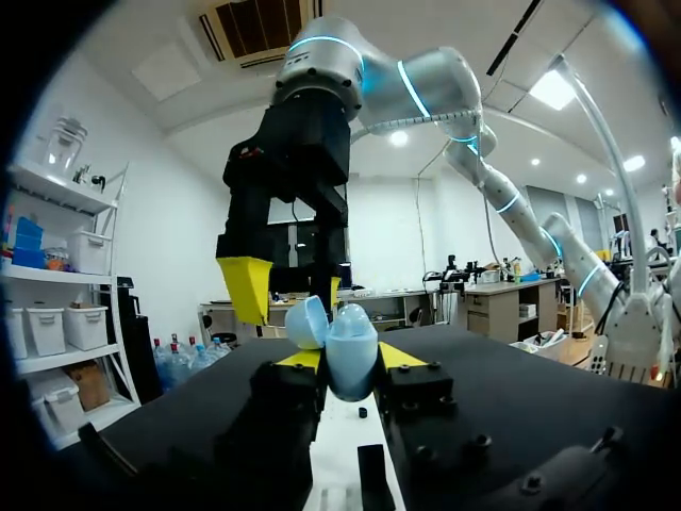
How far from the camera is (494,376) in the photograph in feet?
0.899

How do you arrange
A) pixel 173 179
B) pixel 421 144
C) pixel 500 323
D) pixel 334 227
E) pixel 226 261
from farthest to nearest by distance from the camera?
1. pixel 421 144
2. pixel 173 179
3. pixel 500 323
4. pixel 334 227
5. pixel 226 261

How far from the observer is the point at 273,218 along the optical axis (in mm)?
3085

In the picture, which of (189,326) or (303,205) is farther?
(303,205)

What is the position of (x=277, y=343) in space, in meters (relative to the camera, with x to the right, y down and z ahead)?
(-0.225, 0.255, 0.626)

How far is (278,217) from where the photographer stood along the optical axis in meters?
3.088

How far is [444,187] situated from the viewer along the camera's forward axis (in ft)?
10.061

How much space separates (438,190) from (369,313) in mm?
2098

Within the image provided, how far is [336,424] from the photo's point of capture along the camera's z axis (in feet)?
0.700

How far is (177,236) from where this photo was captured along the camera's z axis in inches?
74.31

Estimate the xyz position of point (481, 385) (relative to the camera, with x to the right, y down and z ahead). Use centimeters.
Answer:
(19.8, 19.1, 25.8)

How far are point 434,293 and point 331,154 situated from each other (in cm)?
258.5

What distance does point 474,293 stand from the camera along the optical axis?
1734mm

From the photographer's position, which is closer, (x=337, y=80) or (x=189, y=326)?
(x=337, y=80)

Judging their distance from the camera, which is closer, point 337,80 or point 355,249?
point 337,80

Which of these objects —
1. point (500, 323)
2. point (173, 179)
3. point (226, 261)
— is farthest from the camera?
point (173, 179)

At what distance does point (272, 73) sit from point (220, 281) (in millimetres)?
2626

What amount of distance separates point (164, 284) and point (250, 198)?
93.21 inches

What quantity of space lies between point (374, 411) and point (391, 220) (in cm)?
301.0

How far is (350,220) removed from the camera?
10.122 ft

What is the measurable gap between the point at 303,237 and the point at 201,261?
57.71 inches

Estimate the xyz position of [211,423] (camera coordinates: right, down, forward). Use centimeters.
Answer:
(-18.0, 21.1, 18.8)

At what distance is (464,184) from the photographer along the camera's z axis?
307.9 centimetres
